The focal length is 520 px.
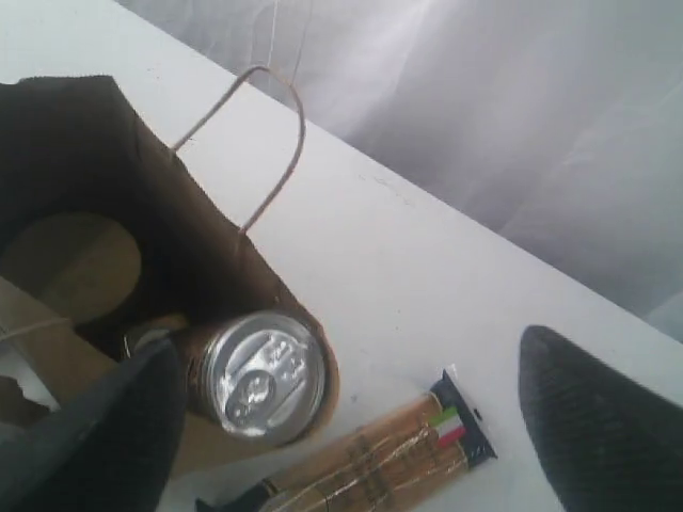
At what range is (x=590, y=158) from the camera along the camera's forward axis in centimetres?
66.7

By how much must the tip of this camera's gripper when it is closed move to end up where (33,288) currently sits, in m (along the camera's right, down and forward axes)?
(-0.216, 0.005, 0.251)

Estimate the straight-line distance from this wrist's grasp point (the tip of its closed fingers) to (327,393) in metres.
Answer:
0.178

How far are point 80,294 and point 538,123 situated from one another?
21.72 inches

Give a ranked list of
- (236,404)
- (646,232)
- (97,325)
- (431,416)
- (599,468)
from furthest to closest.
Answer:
(646,232) → (431,416) → (97,325) → (236,404) → (599,468)

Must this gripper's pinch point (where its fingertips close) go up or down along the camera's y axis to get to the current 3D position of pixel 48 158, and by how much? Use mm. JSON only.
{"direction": "up", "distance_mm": 85}

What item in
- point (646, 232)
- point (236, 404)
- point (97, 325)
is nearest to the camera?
point (236, 404)

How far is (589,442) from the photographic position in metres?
0.091

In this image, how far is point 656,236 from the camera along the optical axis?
0.703m

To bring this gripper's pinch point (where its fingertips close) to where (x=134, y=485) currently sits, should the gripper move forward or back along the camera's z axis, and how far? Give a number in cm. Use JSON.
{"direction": "back", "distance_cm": 2.4}

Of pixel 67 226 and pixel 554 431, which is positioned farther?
pixel 67 226

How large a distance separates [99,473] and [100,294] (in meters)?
0.324

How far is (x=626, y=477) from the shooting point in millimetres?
79

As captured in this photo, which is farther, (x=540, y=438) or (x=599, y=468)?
(x=540, y=438)

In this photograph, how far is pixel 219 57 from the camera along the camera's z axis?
35.30 inches

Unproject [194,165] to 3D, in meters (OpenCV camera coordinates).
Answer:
(-0.185, -0.085, 0.669)

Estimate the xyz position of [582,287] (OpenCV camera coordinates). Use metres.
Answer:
(0.324, 0.073, 0.711)

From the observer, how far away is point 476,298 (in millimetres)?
661

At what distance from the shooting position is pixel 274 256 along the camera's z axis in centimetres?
62.5

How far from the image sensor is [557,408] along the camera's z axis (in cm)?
10.2

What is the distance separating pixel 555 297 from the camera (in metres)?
0.691

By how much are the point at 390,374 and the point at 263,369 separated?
324 millimetres

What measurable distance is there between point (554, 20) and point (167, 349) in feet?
1.933

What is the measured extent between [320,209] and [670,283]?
50.0 centimetres

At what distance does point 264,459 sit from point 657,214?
0.564 metres

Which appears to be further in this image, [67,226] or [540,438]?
[67,226]

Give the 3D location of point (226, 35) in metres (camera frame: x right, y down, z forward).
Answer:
(-0.184, -0.321, 0.859)
